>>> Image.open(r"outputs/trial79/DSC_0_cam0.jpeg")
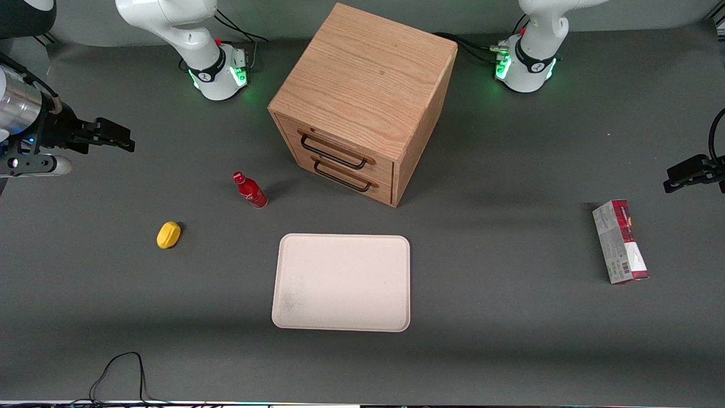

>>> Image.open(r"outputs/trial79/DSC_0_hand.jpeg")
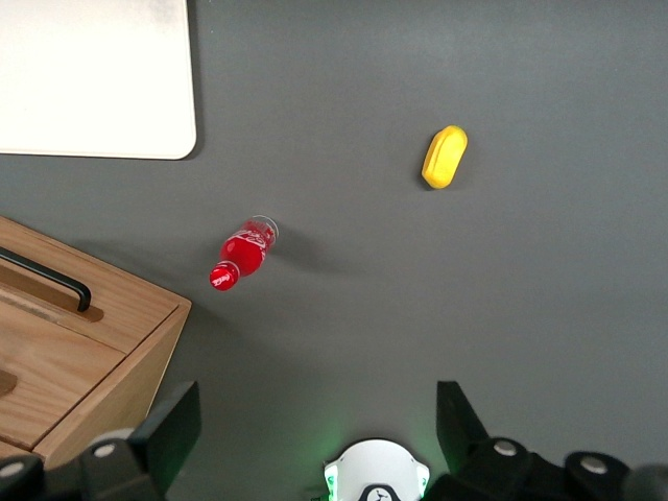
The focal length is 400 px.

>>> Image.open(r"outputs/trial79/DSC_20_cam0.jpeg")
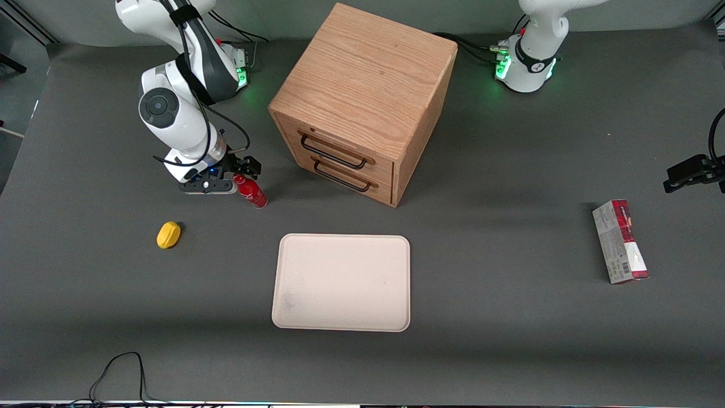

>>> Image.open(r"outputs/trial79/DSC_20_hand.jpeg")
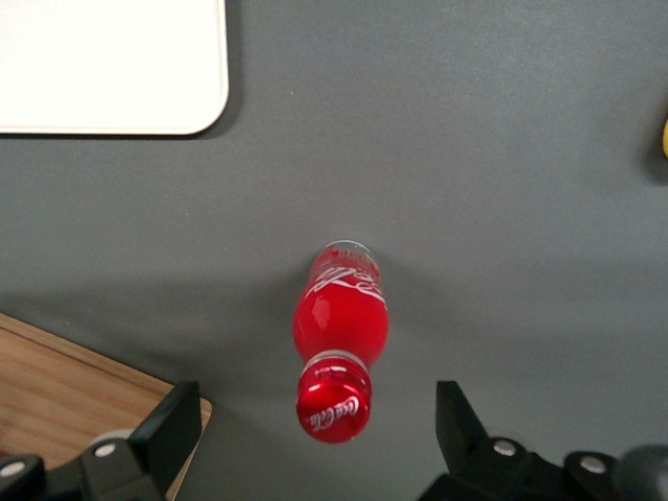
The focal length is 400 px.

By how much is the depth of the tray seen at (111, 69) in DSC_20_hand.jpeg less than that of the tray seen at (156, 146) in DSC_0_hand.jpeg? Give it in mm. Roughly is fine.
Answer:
275 mm
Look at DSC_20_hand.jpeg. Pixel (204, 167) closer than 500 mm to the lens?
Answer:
Yes
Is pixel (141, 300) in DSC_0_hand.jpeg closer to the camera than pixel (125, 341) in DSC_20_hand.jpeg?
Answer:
No
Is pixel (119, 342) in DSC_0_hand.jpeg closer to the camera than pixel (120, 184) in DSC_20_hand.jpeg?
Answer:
No
